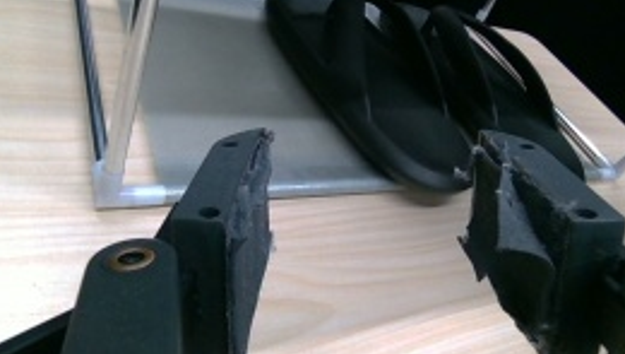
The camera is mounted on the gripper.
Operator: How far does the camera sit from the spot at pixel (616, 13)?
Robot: Approx. 40.1 in
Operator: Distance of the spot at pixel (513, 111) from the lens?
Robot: Approx. 18.5 in
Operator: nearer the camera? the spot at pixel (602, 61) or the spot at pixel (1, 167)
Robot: The spot at pixel (1, 167)
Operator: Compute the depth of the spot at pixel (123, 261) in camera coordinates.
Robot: Approx. 2.8 in
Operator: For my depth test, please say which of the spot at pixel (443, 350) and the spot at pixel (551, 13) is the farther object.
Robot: The spot at pixel (551, 13)
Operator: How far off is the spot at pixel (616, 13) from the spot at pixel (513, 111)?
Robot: Approx. 29.5 in
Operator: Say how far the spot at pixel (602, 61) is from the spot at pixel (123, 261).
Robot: Approx. 45.9 in
